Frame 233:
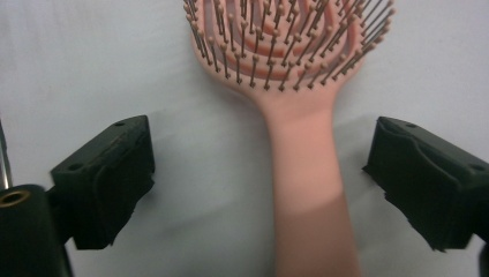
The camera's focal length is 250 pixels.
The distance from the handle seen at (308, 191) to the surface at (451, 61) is 0.093 m.
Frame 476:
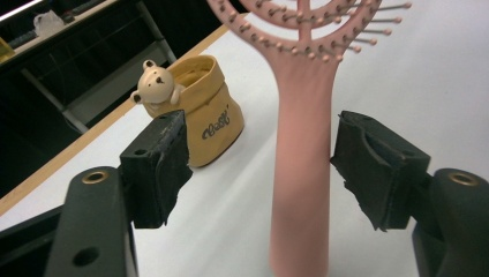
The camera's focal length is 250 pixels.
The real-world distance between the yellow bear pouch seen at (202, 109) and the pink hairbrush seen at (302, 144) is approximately 0.130 m.
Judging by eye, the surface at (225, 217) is 0.193 m from the camera.
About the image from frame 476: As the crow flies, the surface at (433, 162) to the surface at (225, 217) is 0.152 m.
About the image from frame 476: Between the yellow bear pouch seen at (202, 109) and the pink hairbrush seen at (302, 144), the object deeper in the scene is the yellow bear pouch.
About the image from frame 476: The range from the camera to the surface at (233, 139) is 0.249 m.
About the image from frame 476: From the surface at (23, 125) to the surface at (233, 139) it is 1.507 m.
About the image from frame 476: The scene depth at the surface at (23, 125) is 1.264 m.
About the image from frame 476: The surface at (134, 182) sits 0.076 m from the camera.
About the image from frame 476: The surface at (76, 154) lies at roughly 0.358 m from the camera.
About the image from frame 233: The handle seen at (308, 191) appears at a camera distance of 0.074 m.
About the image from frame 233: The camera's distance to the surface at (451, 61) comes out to 0.108 m.
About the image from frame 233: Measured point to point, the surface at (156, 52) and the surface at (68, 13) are 0.044 m apart.
